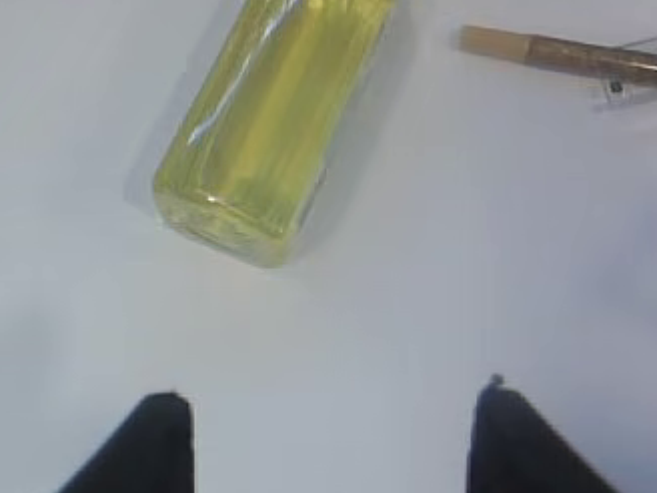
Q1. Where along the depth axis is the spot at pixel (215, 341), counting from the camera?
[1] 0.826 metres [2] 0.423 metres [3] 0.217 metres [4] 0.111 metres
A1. 2

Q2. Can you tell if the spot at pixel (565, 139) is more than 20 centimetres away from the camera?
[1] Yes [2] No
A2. 1

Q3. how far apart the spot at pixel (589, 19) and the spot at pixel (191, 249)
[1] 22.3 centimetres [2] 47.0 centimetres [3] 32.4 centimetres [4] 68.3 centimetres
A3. 1

